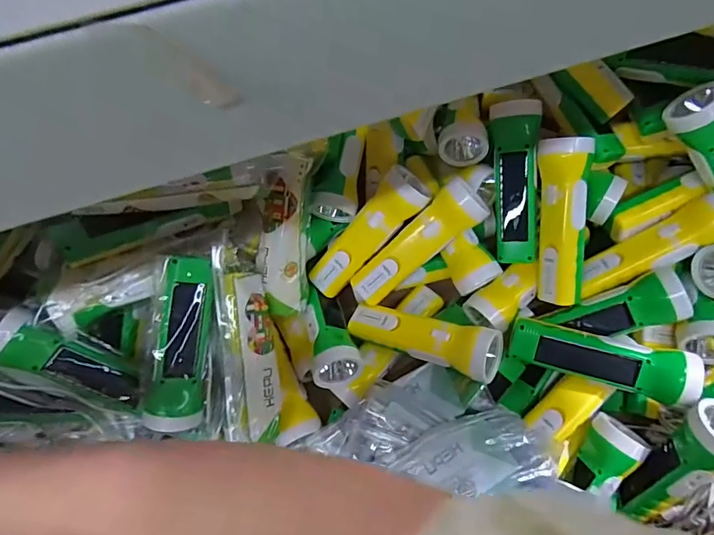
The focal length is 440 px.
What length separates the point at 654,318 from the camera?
396 millimetres

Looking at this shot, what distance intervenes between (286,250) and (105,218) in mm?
158

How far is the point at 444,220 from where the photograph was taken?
433 millimetres

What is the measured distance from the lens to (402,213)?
453mm

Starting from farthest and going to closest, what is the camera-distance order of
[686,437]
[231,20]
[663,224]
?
[663,224] > [686,437] > [231,20]

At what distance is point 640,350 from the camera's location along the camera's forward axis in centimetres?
39.1

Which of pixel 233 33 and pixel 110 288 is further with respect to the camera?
pixel 110 288

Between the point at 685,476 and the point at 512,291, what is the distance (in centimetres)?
22.5

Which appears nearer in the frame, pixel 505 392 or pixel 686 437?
pixel 686 437

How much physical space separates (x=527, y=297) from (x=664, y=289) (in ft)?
0.424

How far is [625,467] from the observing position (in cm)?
38.3

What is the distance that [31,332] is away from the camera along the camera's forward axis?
0.428m

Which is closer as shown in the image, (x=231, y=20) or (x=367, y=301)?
(x=231, y=20)

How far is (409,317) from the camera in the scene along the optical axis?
46.9 centimetres

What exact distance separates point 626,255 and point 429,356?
229mm

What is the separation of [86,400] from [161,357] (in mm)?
103

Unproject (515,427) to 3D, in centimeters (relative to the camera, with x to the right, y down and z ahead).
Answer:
(15.4, 15.4, 41.2)

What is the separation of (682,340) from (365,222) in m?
0.342

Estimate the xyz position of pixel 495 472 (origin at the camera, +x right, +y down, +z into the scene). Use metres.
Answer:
(0.127, 0.187, 0.390)

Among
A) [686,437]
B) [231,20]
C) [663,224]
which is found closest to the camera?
[231,20]

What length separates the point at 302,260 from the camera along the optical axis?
1.559 feet

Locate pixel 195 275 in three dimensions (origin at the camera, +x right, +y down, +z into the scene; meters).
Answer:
(-0.150, 0.008, 0.434)

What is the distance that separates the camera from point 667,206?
1.397ft
